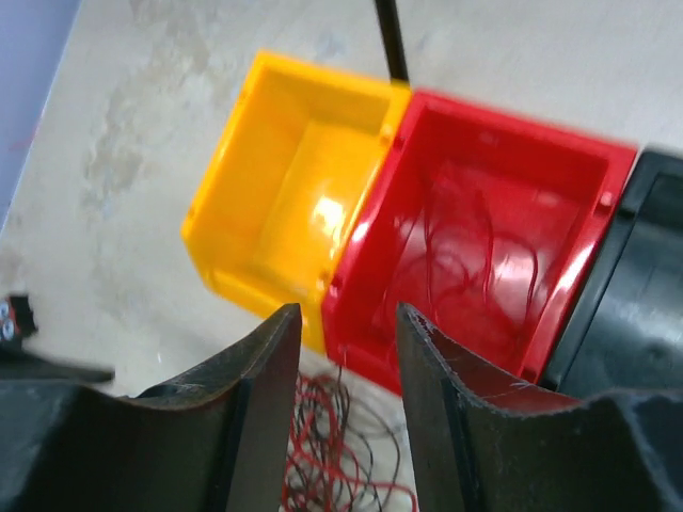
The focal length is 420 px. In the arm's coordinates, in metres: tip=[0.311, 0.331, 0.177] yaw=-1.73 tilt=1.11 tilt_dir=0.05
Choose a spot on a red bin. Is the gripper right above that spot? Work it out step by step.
Red bin: pixel (482, 223)
Spot straight below the gripper: (437, 327)
Gap right in the picture: about 0.036 m
Gap up in the picture: about 0.073 m
Picture right, in the arm's axes = (cos(yaw), sin(yaw)) = (cos(-1.73), sin(-1.73)) = (-0.159, -0.987)
Picture up, in the arm's axes = (-sin(yaw), cos(yaw)) = (0.987, -0.159)
Move = gap right * picture right + gap up * picture up = 0.036 * (-0.159, -0.987) + 0.073 * (0.987, -0.159) = (0.066, -0.047) m
Target = tip + move = (0.311, 0.331) + (0.066, -0.047) = (0.377, 0.284) m
Distance to move = sqrt(0.066^2 + (-0.047)^2) = 0.081 m
Lined up (within 0.02 m)? 0.081 >= 0.02, so no
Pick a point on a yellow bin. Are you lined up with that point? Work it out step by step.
Yellow bin: pixel (306, 139)
Spot straight below the gripper: (437, 327)
Gap right in the picture: about -0.100 m
Gap up in the picture: about 0.158 m
Picture right, in the arm's axes = (cos(yaw), sin(yaw)) = (cos(-1.73), sin(-1.73)) = (-0.159, -0.987)
Picture up, in the arm's axes = (-sin(yaw), cos(yaw)) = (0.987, -0.159)
Move = gap right * picture right + gap up * picture up = -0.100 * (-0.159, -0.987) + 0.158 * (0.987, -0.159) = (0.172, 0.074) m
Target = tip + move = (0.311, 0.331) + (0.172, 0.074) = (0.483, 0.405) m
Distance to move = sqrt(0.172^2 + 0.074^2) = 0.187 m
Lined up (within 0.02 m)? 0.187 >= 0.02, so no
